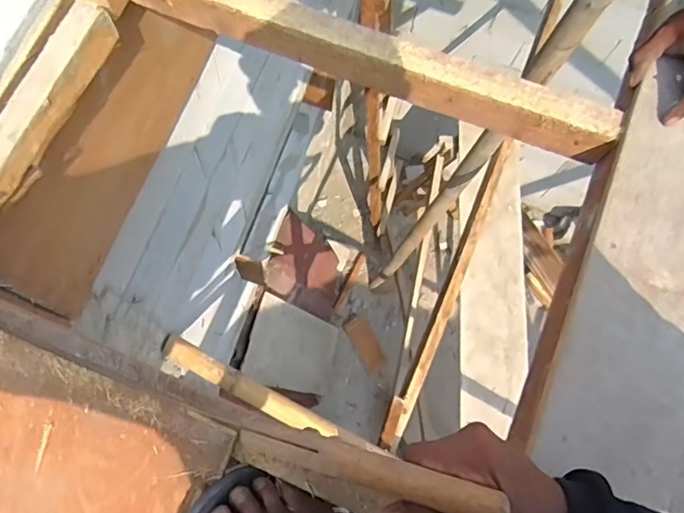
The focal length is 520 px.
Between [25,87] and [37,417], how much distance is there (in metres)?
0.358

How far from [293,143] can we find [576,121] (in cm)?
232.2

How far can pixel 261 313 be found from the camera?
2921 mm

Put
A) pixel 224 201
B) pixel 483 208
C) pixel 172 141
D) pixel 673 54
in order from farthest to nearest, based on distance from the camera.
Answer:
pixel 483 208
pixel 224 201
pixel 172 141
pixel 673 54

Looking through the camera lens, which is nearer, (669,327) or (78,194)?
(669,327)

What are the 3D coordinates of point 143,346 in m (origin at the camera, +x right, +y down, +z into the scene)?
(-0.511, 0.231, 1.311)

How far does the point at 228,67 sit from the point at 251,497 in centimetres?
106.1

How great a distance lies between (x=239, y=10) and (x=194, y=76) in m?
0.480

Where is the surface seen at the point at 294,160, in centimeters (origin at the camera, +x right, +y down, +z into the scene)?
(-27.2, -53.6, 291.0)

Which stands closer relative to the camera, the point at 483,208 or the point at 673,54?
the point at 673,54

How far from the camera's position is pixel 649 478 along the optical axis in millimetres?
468

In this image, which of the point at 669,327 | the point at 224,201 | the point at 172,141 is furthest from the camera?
the point at 224,201

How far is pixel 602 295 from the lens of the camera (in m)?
0.516

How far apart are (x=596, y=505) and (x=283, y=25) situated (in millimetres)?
557

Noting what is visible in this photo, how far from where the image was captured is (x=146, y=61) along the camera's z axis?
2.722 ft

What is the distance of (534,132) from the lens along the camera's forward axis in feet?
2.035

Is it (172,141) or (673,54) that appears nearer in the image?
(673,54)

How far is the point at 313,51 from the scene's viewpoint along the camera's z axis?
0.635 m

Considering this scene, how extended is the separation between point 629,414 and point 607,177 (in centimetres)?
24.2

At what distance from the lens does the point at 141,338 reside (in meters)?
1.283

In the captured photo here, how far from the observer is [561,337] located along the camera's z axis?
496 millimetres

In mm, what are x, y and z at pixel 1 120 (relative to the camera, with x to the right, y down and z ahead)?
(-372, -149, 544)

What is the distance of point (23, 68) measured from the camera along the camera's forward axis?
562 millimetres
